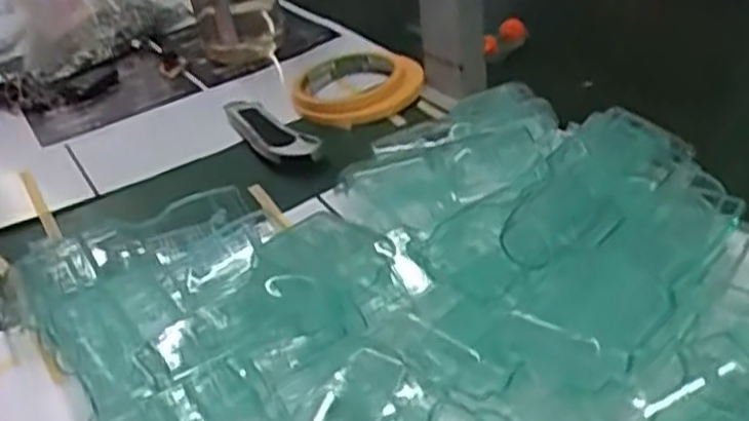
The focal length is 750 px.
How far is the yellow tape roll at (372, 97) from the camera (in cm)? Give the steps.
Endpoints: (293, 106), (423, 70)
Physical size ≈ 11.2 cm
Apparent size = √((423 − 293)² + (106 − 70)²) = 135 px
Depth = focal length × physical size / apparent size = 750 × 11.2 / 135 = 62.2 cm
